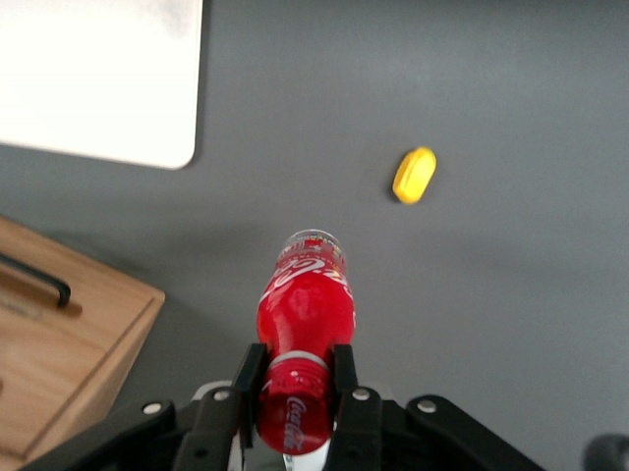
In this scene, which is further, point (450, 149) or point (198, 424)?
point (450, 149)

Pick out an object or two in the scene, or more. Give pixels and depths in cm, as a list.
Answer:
- bottle [306, 309]: 16.3 cm

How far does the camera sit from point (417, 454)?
9.6 cm

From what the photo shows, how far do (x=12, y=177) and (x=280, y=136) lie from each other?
39.2cm

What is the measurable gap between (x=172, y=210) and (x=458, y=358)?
0.55 m

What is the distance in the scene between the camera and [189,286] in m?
0.61

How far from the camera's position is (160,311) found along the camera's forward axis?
2.049 feet

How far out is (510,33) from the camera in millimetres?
510

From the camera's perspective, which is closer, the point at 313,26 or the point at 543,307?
the point at 313,26

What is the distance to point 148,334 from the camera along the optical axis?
2.090 ft

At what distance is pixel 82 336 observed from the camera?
0.45 metres

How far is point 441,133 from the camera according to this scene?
550 mm

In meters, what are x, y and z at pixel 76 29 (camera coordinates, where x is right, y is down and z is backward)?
(-0.313, -0.267, -0.484)

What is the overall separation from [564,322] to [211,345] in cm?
62.5

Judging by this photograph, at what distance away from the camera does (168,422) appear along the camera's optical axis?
0.340ft

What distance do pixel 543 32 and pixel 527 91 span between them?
2.99 inches

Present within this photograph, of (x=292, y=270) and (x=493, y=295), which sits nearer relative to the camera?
(x=292, y=270)

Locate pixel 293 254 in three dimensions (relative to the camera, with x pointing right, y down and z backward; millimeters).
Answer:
(-14, 10, -213)
